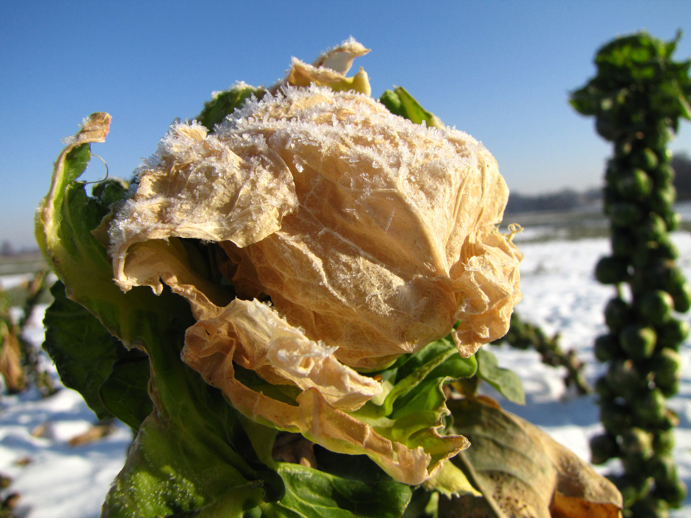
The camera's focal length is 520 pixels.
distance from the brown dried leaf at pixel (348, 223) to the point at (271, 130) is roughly 1.6 in
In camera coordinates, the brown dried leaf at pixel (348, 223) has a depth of 6.8 in.
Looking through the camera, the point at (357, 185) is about 6.7 in away.
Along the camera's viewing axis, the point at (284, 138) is 6.7 in out.
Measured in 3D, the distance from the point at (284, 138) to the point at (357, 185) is 1.1 in.
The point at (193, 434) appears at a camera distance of 7.1 in.
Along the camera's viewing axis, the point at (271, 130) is 6.9 in out.
